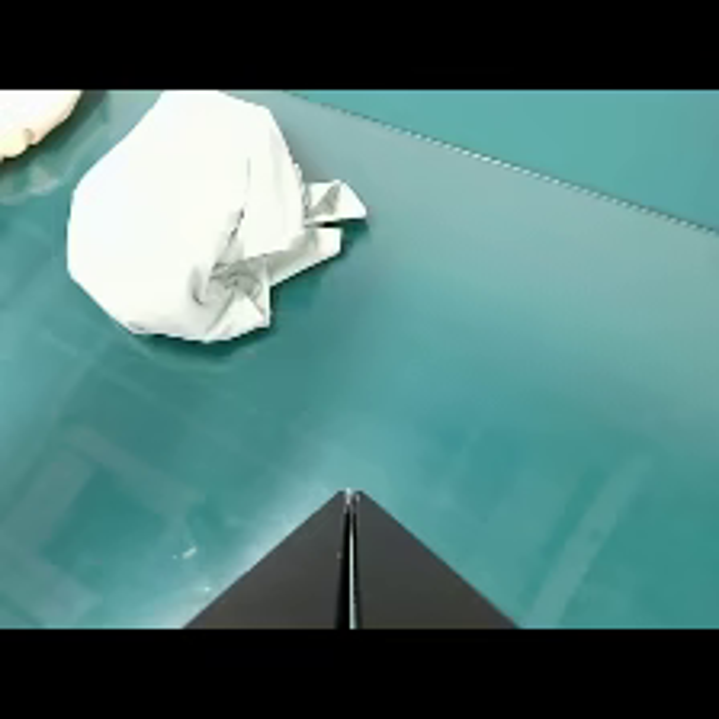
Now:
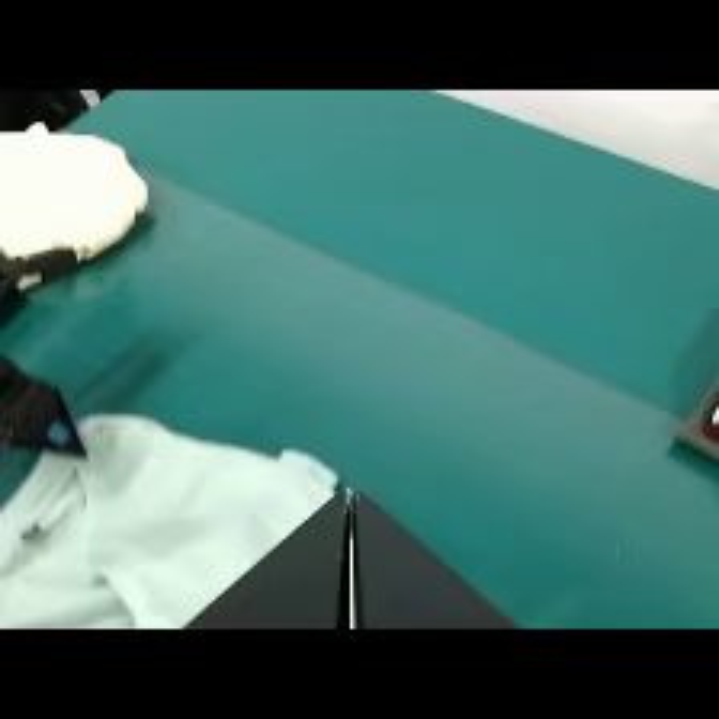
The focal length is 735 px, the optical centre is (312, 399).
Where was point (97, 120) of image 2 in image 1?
out of view
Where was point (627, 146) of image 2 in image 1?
out of view
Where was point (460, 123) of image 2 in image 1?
out of view
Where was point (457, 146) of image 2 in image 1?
out of view
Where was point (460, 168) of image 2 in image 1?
out of view
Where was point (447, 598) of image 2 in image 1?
on the gripper
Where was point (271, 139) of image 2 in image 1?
out of view
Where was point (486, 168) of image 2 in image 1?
out of view
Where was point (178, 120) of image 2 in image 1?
out of view
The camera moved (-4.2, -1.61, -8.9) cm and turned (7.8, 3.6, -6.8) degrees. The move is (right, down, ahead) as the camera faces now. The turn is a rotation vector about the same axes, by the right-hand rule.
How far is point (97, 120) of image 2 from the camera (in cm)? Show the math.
Match in image 1: out of view, so can't triangulate
Depth by eye ≈ 99.8 cm
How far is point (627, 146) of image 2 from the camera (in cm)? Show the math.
Match in image 1: out of view, so can't triangulate
Depth by eye ≈ 88.3 cm
